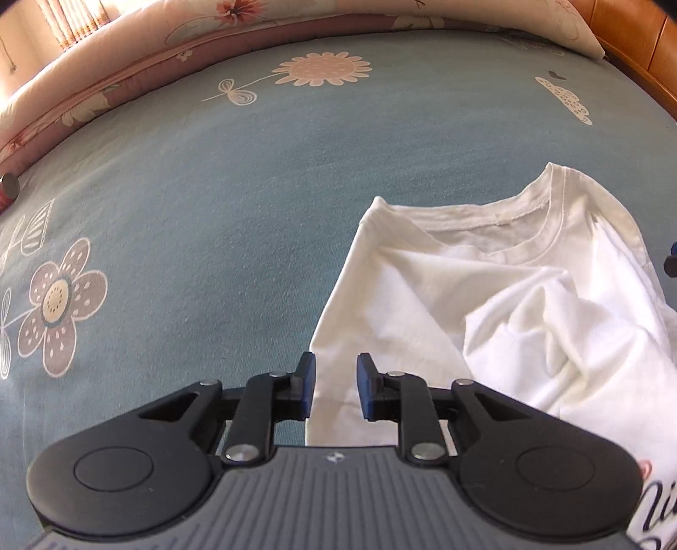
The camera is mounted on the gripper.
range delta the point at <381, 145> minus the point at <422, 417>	212 millimeters
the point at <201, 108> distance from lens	374 millimeters
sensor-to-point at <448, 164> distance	271 millimeters
